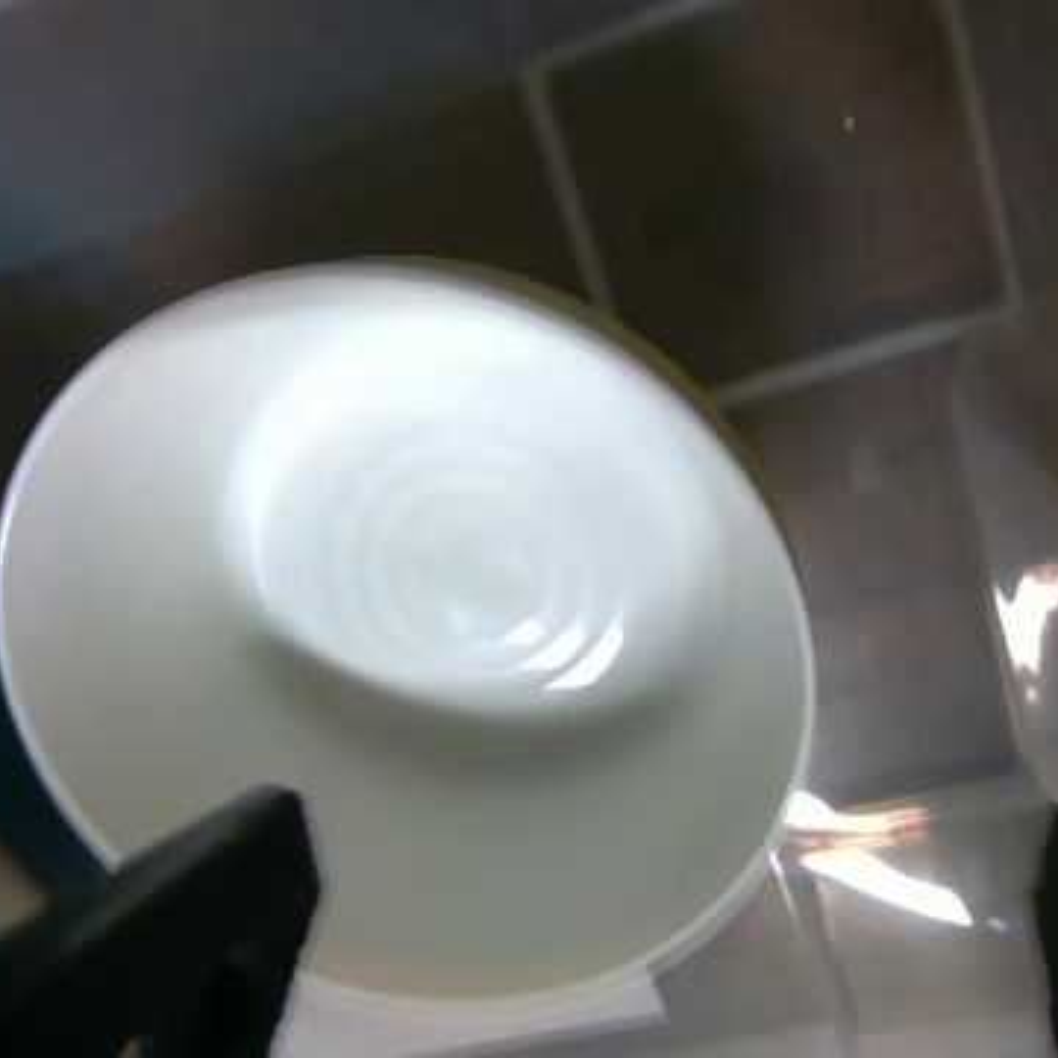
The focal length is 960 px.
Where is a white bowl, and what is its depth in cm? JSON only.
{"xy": [392, 577], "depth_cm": 17.7}
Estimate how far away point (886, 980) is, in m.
0.23
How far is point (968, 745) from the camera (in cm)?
20.8
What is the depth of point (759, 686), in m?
0.16
